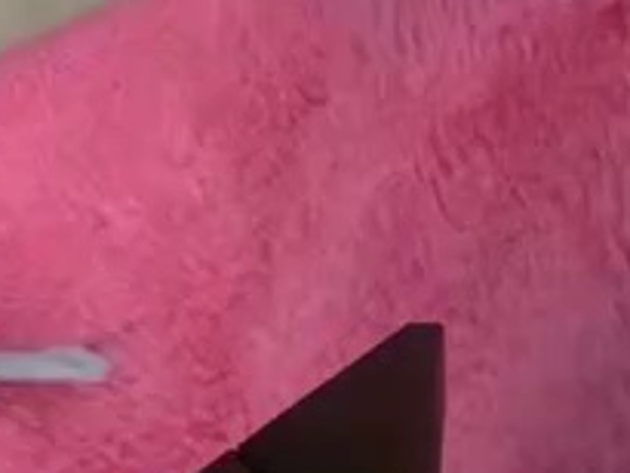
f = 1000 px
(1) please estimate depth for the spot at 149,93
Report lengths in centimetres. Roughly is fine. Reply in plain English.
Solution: 19 cm.
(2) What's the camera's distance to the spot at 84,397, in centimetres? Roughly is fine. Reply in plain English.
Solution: About 18 cm from the camera.
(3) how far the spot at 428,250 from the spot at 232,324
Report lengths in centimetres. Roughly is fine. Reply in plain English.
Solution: I'd say 4 cm.
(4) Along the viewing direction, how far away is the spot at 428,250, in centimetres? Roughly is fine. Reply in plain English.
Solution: 15 cm.
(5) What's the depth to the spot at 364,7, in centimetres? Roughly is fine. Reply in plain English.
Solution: The camera is 17 cm from the spot at 364,7.
